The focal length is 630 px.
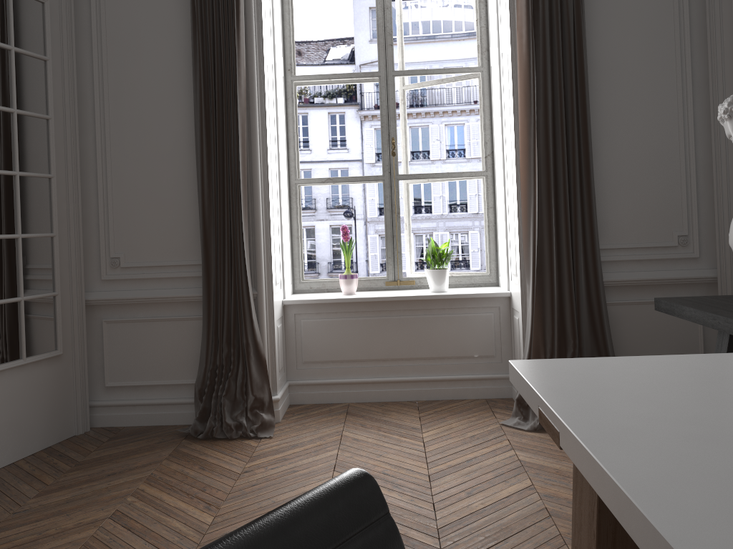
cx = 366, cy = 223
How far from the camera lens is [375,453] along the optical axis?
3194 millimetres

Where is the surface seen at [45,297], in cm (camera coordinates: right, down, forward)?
(-177, 41, 350)

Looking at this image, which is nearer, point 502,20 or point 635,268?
point 635,268

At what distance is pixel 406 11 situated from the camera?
7340mm

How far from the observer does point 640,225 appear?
3.74 meters

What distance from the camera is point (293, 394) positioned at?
414cm

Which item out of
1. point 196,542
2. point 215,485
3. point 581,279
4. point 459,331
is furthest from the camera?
point 459,331

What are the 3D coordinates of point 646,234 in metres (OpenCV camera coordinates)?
(1.66, 0.06, 3.74)

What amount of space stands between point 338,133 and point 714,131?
4.41 meters

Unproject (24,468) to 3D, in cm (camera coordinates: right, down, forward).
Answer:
(-172, 124, 318)

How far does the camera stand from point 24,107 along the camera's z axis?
11.3 feet

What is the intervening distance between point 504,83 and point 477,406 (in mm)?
2037

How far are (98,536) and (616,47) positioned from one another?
142 inches

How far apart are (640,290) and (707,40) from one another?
1494mm

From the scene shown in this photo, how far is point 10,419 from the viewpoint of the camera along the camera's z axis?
326 cm

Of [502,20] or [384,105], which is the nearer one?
[502,20]

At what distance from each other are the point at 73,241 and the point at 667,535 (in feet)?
11.8

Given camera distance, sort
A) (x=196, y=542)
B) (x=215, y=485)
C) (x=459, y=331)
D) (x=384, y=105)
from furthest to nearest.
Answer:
1. (x=384, y=105)
2. (x=459, y=331)
3. (x=215, y=485)
4. (x=196, y=542)

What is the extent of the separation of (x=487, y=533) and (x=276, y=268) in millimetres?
2090

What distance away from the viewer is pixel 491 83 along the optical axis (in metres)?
4.41

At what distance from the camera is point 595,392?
1443 mm

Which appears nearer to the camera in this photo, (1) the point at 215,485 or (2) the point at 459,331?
(1) the point at 215,485

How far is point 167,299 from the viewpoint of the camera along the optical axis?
379 centimetres
